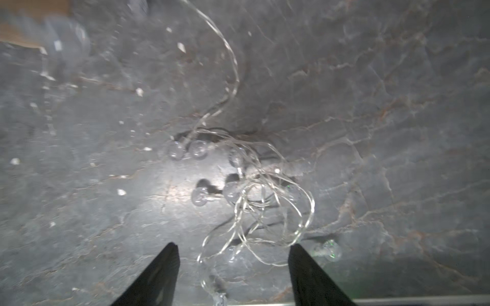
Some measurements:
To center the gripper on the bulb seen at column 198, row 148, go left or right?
left
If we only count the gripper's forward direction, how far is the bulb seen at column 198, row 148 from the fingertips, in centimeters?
8.0
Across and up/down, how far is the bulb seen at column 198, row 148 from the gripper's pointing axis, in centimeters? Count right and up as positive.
-3.6, 2.1
